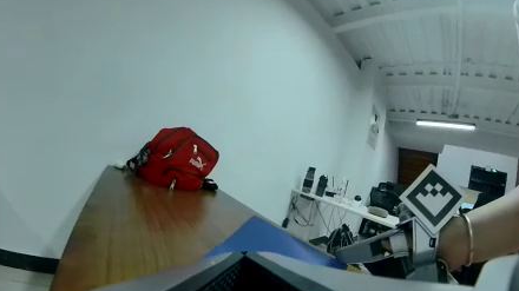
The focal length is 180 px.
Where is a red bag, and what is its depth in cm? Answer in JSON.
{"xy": [177, 161], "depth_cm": 77.8}
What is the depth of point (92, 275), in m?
0.18
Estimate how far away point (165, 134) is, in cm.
81.9
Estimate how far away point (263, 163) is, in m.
1.39
